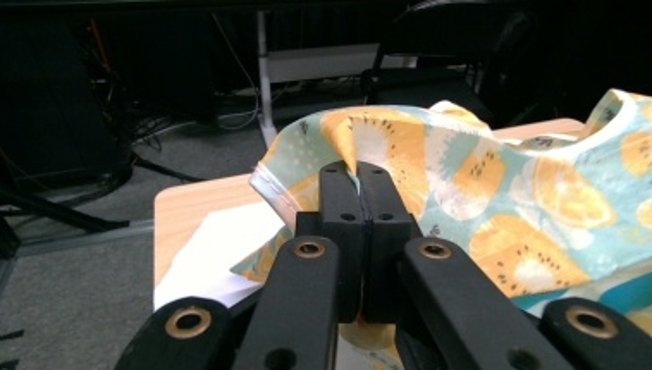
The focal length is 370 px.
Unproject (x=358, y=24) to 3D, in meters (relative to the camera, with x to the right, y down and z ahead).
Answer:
(0.177, -0.863, 2.028)

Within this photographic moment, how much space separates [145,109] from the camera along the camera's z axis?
1.92 meters

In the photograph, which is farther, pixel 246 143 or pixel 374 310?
pixel 246 143

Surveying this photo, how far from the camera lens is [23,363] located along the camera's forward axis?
3.154ft

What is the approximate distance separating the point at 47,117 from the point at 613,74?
1935mm

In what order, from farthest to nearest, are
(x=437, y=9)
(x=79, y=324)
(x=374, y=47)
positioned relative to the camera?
(x=374, y=47)
(x=79, y=324)
(x=437, y=9)

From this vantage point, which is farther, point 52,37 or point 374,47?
point 374,47

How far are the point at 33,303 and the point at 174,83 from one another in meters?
1.04

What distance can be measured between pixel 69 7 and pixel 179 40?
69.2 cm

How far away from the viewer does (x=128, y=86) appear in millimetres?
1844

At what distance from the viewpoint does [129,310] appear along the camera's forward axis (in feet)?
3.58

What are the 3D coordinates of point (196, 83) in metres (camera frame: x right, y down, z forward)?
(-0.569, -0.448, 1.655)

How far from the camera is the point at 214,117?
5.651 ft

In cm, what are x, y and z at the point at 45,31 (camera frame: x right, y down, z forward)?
(-85.5, -46.7, 114.2)

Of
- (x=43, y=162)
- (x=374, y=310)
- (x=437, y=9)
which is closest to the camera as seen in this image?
(x=374, y=310)

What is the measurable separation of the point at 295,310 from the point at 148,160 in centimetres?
181.4

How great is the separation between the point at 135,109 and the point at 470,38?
161.0 centimetres

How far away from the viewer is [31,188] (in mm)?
1371

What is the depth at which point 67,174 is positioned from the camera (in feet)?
4.68

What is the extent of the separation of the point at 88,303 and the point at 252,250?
957 millimetres

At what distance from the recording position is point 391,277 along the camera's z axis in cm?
8.6

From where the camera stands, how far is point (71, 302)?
110.4 cm

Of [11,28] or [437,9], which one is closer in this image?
[437,9]
